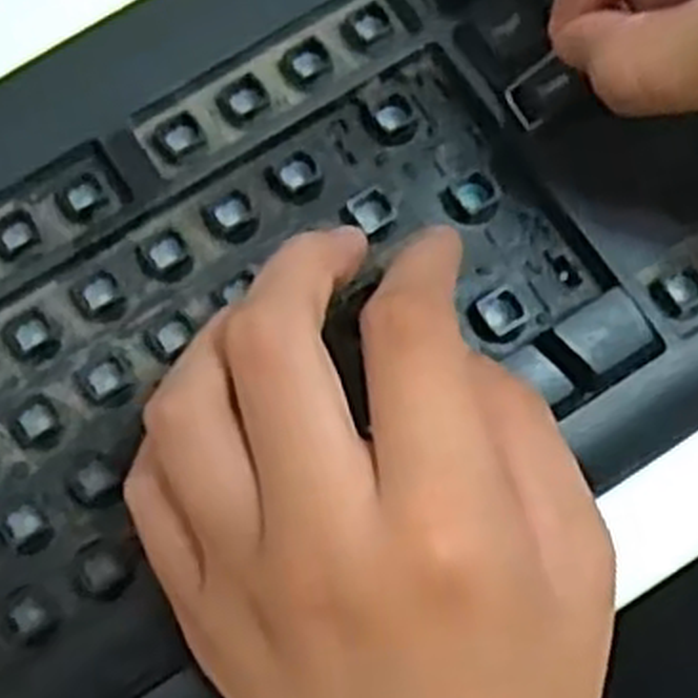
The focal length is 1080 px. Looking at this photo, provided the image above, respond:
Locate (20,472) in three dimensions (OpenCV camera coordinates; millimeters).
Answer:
(-78, 29, 250)

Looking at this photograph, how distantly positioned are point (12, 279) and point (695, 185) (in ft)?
0.560

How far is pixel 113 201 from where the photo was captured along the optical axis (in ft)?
0.873

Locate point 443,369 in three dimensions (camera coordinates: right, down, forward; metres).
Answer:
(0.017, 0.004, 0.199)

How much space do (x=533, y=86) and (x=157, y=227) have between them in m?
0.098

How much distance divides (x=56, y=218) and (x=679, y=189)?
15.5cm

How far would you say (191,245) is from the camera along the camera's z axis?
266 millimetres

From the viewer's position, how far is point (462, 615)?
0.628 ft

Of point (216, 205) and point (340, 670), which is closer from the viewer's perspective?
point (340, 670)

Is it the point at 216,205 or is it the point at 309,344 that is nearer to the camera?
the point at 309,344

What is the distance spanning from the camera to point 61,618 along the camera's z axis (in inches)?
9.55

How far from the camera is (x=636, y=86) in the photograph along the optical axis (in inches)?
8.86

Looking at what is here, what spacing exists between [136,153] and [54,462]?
78 mm

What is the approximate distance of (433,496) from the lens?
7.52 inches

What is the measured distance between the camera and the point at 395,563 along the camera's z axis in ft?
0.624

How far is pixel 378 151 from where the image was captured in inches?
10.88

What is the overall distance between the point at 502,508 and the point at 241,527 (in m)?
0.048

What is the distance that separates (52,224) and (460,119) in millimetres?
107

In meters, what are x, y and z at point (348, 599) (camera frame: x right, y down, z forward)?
(0.000, 0.045, 0.194)

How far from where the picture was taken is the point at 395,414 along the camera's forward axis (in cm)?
19.8
